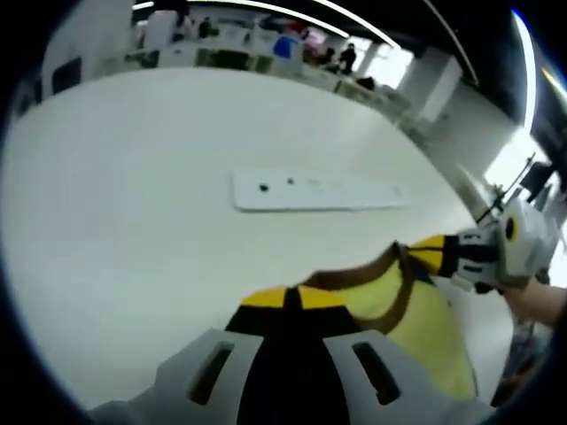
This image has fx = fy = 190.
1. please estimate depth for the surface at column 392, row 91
2.016 m.
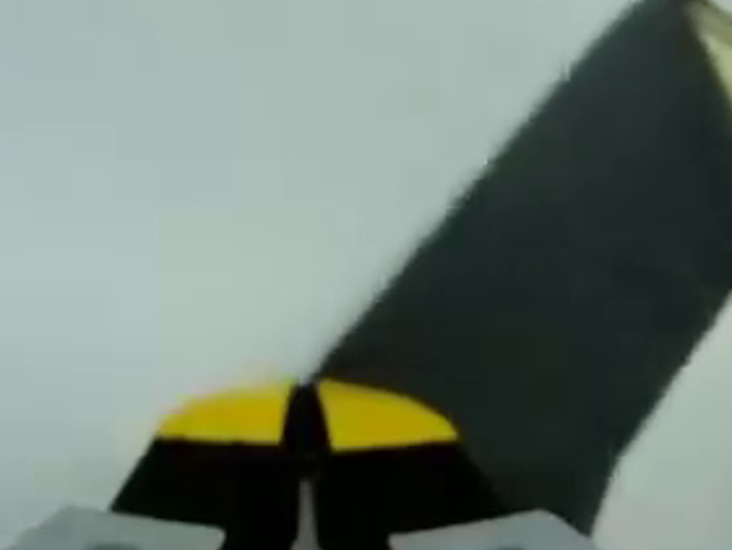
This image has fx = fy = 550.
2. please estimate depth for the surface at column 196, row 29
0.190 m.
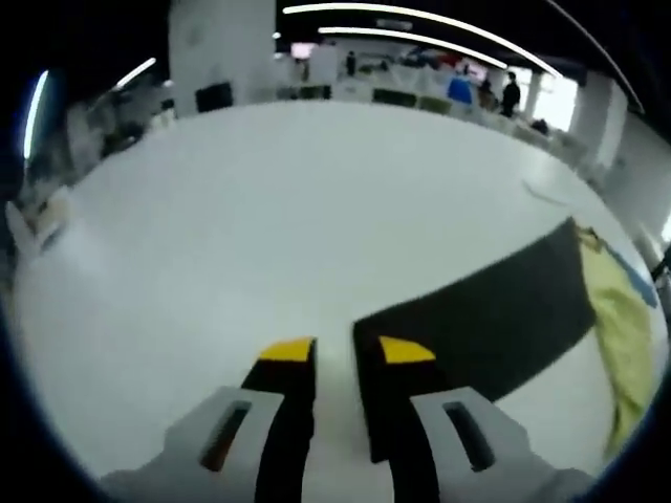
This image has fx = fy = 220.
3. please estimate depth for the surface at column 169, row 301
0.142 m.
